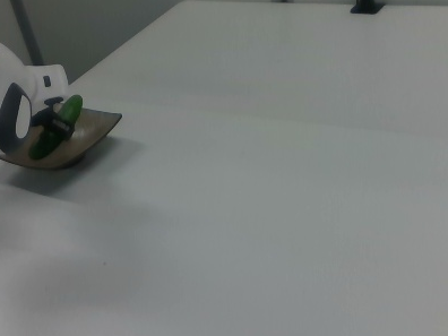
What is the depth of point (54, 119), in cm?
129.6
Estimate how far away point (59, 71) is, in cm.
121.4
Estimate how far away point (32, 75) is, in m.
1.187
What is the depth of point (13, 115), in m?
1.084
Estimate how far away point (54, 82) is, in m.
1.205
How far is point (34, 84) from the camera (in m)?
1.187
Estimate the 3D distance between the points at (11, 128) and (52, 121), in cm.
21.4
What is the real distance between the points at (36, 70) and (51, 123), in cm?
12.3
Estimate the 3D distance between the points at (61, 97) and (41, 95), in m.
0.036
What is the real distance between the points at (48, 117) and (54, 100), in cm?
7.3
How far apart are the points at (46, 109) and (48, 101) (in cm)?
5.7
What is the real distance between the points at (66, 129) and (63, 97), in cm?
10.1
